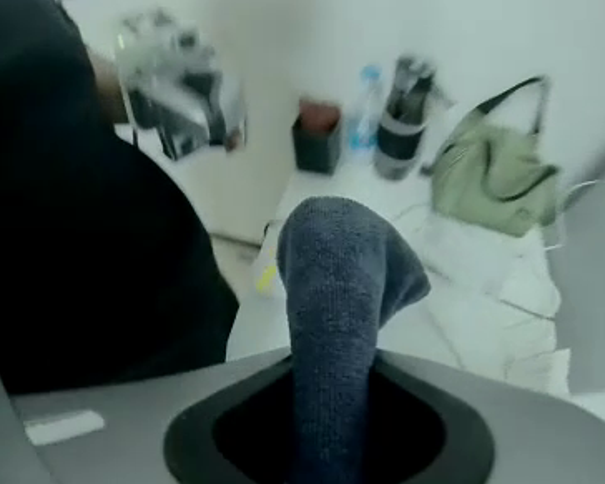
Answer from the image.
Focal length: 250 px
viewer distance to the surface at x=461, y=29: 28.3 cm
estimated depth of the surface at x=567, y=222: 35.4 cm
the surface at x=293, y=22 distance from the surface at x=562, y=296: 73.2 cm
